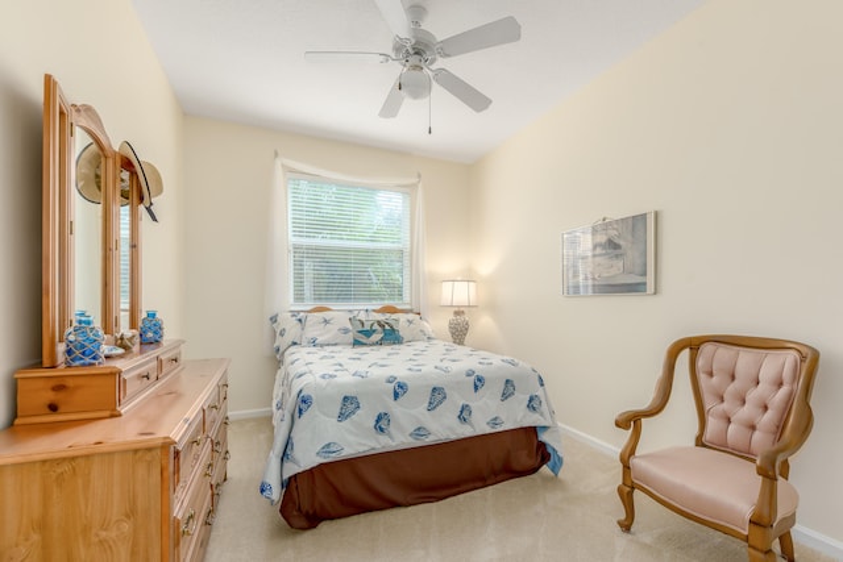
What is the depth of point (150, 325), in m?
1.88
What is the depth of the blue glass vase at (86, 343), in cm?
119.5
